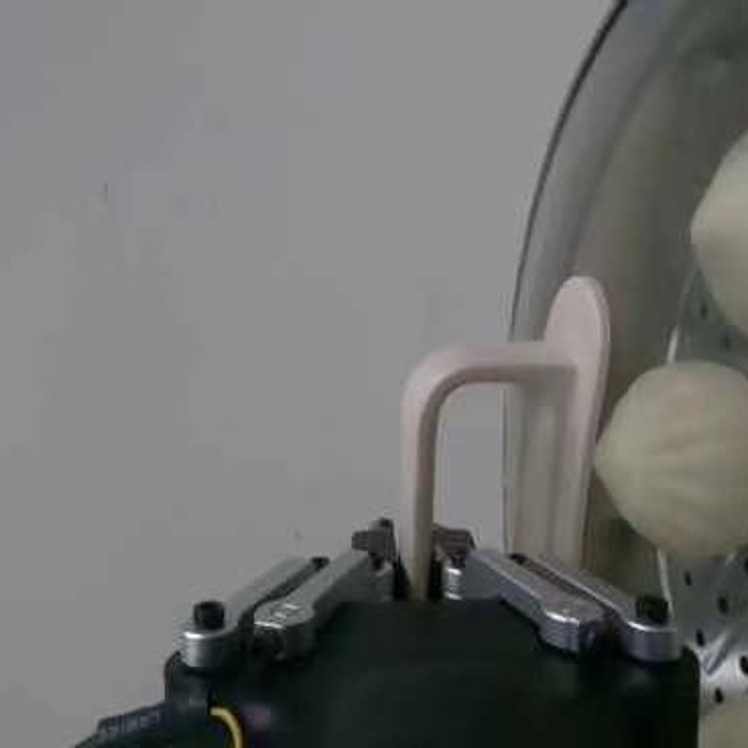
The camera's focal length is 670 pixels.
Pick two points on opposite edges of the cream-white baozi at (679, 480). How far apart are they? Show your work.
Real size ≈ 7.6 cm
Edge pixels: (656, 545), (721, 367)
Size in the image = √((721 − 656)² + (545 − 367)²) = 189 px
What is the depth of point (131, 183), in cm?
42.2
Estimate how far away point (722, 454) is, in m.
0.239
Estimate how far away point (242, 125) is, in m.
0.422
